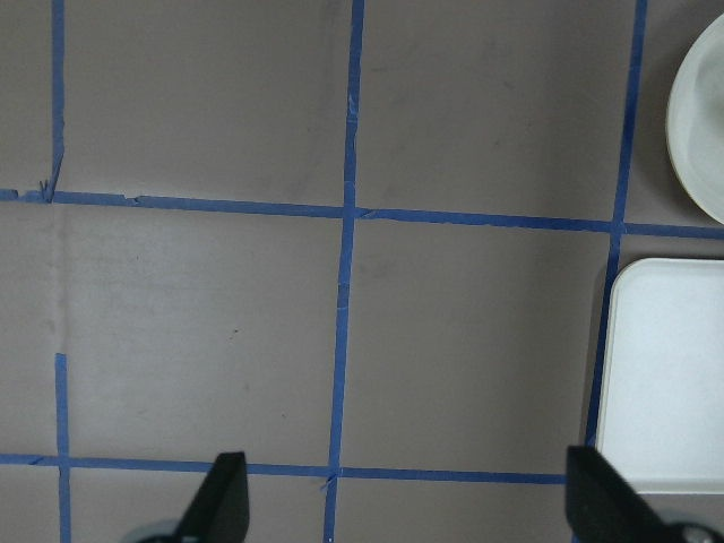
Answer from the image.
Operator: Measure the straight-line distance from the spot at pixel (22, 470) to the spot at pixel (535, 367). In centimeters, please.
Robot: ~48.1 centimeters
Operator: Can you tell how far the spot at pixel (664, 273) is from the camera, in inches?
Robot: The depth is 18.6 inches.
